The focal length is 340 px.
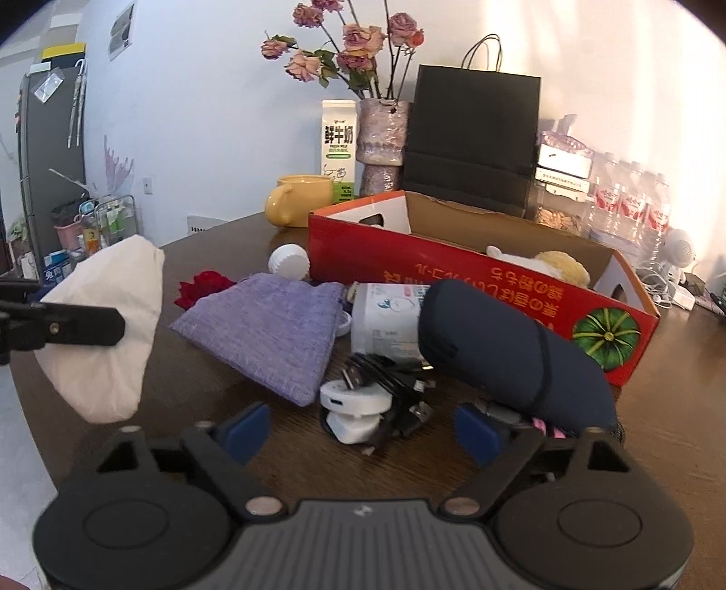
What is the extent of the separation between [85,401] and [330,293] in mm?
210

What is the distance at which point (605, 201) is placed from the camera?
509 mm

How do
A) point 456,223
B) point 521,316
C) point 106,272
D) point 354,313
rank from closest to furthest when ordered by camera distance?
point 106,272, point 521,316, point 354,313, point 456,223

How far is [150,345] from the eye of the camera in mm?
151

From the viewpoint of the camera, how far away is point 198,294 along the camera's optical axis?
0.256 m

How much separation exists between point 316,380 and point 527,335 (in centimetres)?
12.6

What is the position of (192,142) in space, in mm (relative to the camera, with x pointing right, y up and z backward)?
(-671, 723, -1049)

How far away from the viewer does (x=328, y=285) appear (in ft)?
0.972

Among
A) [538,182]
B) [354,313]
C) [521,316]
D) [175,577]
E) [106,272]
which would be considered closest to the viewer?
[175,577]

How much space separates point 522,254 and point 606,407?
31.8 cm

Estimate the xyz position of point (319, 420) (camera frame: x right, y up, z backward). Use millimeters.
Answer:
(-26, -54, -192)

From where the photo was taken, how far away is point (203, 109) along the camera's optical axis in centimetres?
95.2

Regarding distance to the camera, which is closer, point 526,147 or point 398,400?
point 398,400

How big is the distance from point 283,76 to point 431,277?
2.953 ft

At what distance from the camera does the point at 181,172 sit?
3.756 ft

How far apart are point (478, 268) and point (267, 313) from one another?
0.165m

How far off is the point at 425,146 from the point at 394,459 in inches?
24.28

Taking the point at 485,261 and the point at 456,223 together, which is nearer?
the point at 485,261

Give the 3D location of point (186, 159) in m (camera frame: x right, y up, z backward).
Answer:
(-0.717, 0.681, -1.101)

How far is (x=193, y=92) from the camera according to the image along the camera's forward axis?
3.078 ft

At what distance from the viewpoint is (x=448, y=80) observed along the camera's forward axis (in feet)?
1.683

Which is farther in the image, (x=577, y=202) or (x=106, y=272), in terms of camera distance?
(x=577, y=202)

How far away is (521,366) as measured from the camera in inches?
6.18
